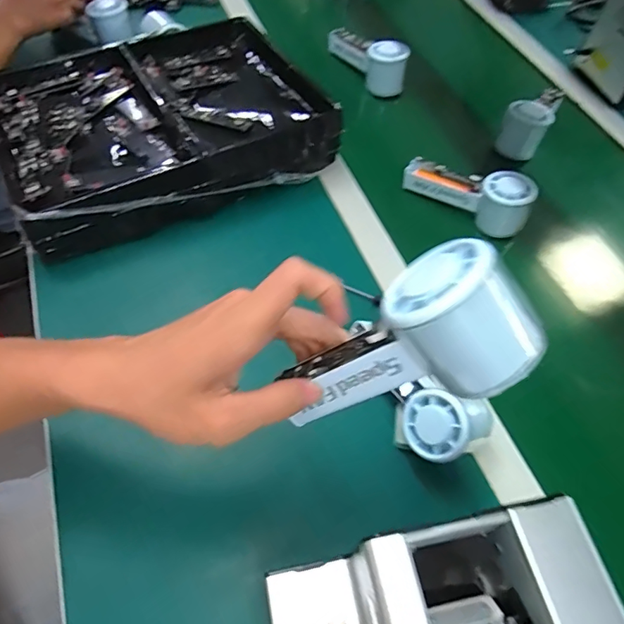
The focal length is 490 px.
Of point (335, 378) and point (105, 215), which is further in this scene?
point (105, 215)

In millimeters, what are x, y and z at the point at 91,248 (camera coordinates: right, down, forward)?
(-240, -69, 532)

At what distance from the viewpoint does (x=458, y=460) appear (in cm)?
42.1

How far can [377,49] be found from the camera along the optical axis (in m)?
0.722

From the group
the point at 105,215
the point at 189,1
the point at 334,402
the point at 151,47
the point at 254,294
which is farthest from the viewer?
the point at 189,1

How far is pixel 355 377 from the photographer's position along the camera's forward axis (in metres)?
0.267

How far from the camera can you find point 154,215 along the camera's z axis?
54.2 centimetres

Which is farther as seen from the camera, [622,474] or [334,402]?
[622,474]

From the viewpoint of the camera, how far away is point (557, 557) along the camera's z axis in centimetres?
26.5

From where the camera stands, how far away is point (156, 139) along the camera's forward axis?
587 millimetres

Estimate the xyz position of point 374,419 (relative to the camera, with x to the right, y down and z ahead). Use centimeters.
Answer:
(5.8, 10.1, 45.8)

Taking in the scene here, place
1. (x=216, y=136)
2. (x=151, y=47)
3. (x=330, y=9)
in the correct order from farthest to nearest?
(x=330, y=9)
(x=151, y=47)
(x=216, y=136)

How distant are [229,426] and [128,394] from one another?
0.184 feet

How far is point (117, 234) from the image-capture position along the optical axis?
53.7 cm

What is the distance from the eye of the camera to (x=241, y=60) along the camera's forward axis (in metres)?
0.722

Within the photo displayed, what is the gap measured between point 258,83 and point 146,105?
0.156 m

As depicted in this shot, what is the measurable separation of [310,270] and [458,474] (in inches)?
10.47

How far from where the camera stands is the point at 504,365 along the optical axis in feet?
0.723

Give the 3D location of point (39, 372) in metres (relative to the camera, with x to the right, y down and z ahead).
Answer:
(-0.156, 0.035, 0.280)

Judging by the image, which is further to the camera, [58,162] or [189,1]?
[189,1]

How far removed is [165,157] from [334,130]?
202 mm

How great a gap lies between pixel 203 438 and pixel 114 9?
0.739m

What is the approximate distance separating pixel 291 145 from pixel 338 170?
0.080 metres
